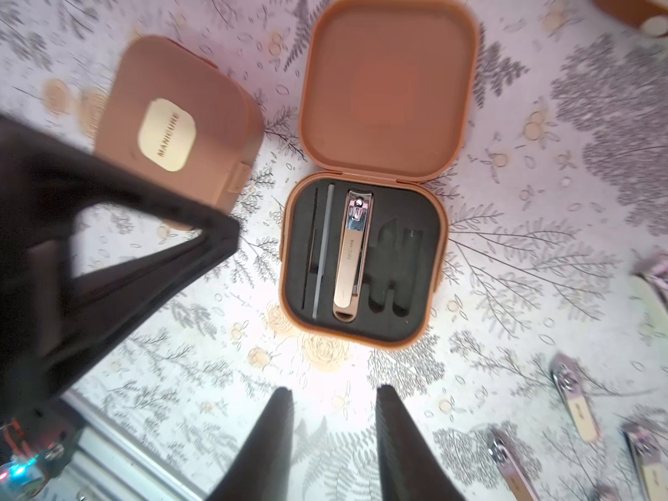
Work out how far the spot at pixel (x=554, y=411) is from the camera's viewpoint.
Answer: 20.0 centimetres
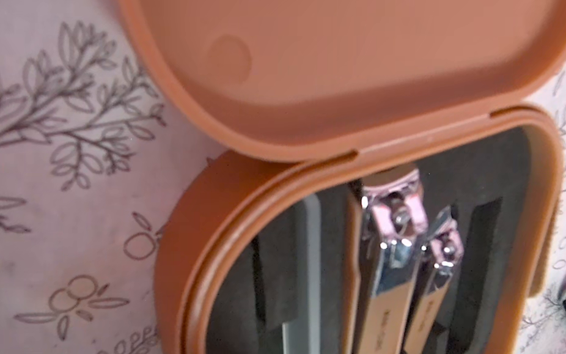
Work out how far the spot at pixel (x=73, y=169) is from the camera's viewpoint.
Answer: 6.4 centimetres
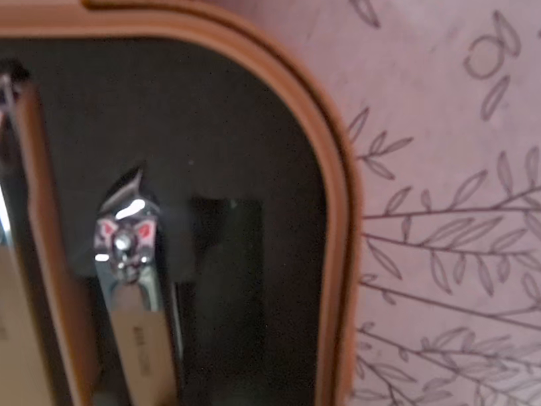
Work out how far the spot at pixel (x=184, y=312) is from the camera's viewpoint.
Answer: 8.4 centimetres
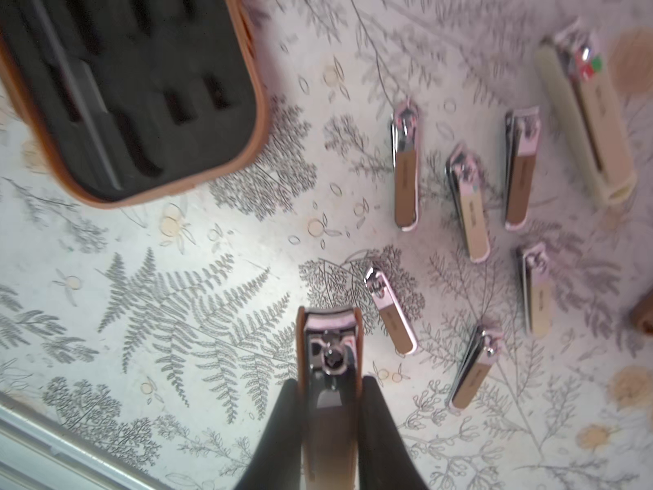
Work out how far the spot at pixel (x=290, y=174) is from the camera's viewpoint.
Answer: 14.8 centimetres
